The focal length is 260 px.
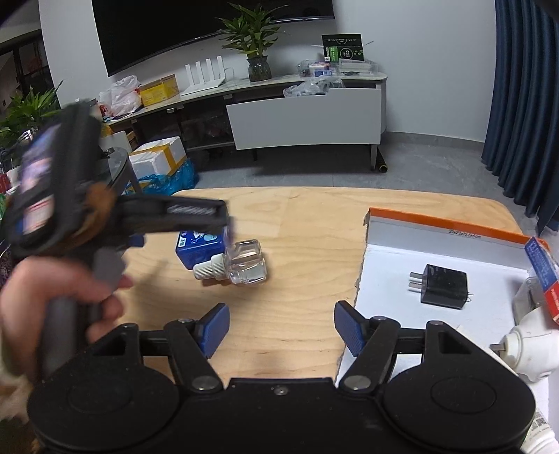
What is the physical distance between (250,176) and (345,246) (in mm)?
1018

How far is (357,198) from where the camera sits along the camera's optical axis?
1.172 ft

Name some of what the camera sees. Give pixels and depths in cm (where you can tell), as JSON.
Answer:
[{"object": "tray", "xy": [437, 227], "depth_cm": 23.5}, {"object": "clear bottle", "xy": [238, 267]}, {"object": "charger", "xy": [442, 285], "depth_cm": 20.7}]

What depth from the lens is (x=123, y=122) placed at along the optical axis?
41.95 inches

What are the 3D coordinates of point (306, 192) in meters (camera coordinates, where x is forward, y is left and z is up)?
(0.381, -0.036, 0.079)

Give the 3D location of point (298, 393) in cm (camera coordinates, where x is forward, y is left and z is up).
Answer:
(5.4, -0.4, -3.4)

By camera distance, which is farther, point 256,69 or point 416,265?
point 256,69

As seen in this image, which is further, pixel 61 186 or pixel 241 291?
pixel 241 291

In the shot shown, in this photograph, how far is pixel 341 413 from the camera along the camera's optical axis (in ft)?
0.151

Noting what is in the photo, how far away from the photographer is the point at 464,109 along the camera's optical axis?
42.57 inches

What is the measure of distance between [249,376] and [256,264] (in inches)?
4.40

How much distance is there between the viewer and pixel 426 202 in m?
0.332

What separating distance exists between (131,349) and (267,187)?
36.4 cm

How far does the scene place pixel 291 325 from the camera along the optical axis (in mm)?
229

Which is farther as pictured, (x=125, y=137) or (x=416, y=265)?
(x=125, y=137)

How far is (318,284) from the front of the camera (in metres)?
0.259

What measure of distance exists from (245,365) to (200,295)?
0.318 ft

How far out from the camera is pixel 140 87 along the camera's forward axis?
3.586ft
